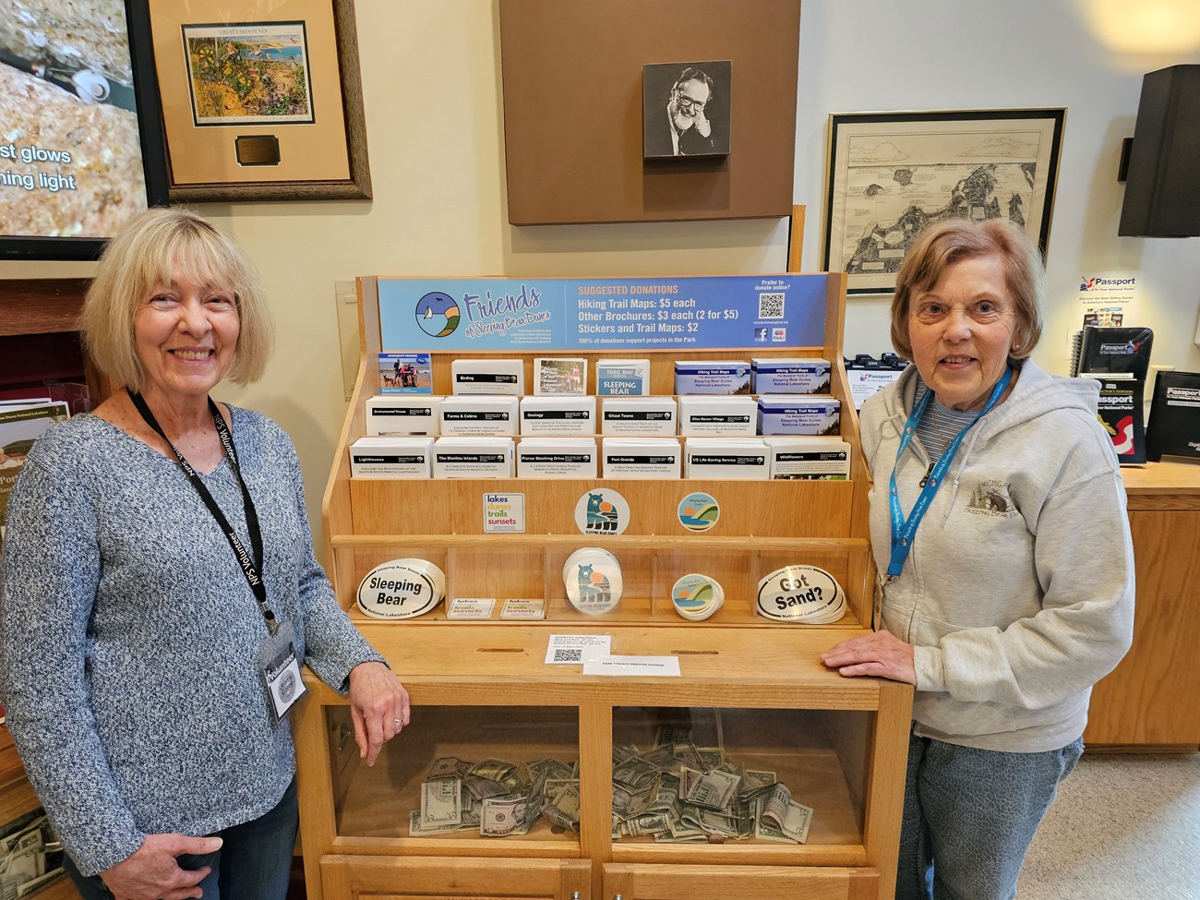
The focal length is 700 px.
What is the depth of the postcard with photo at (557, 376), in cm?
173.8
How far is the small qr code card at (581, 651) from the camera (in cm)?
142.3
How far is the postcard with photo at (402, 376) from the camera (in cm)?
175.5
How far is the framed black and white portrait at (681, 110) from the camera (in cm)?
165.4
